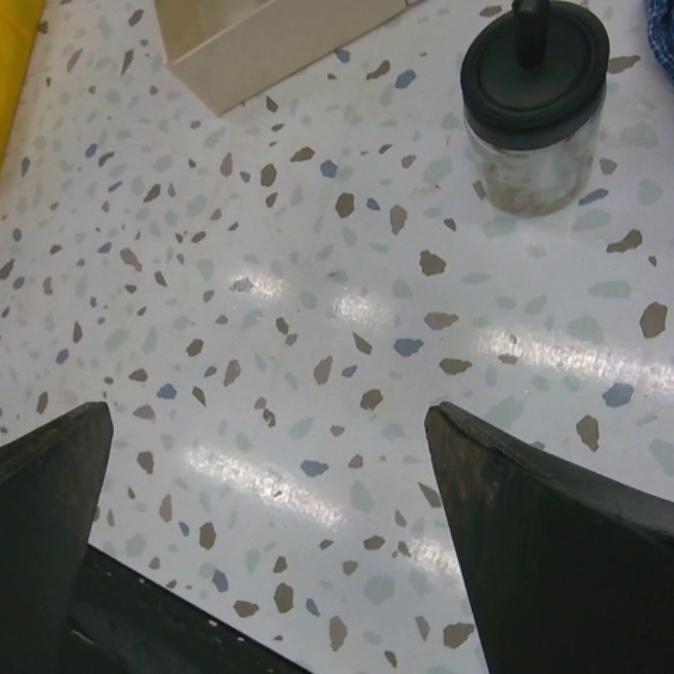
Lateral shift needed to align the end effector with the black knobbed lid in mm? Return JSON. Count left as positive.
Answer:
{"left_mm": -119}
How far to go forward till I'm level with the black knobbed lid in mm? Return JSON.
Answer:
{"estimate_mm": 167}
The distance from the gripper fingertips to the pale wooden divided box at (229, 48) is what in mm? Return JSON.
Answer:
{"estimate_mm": 337}
